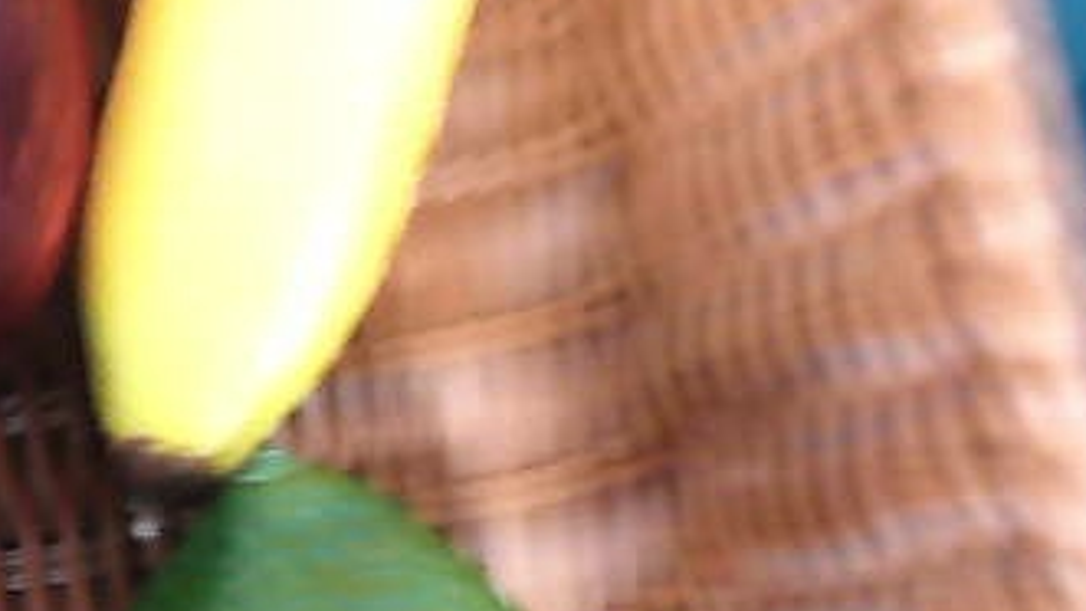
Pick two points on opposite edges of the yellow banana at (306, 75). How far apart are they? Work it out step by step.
Physical size ≈ 3.9 cm
Endpoints: (129, 30), (444, 110)
Size in the image = √((444 − 129)² + (110 − 30)²) = 325 px
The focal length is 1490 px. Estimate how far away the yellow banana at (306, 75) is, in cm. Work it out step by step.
Depth = focal length × physical size / size in the image = 1490 × 3.9 / 325 = 17.9 cm
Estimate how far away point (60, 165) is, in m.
0.17
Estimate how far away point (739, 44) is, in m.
0.19
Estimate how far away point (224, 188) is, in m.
0.17
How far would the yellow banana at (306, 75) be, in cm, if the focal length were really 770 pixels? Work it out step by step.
Depth = focal length × physical size / size in the image = 770 × 3.9 / 325 = 9.2 cm
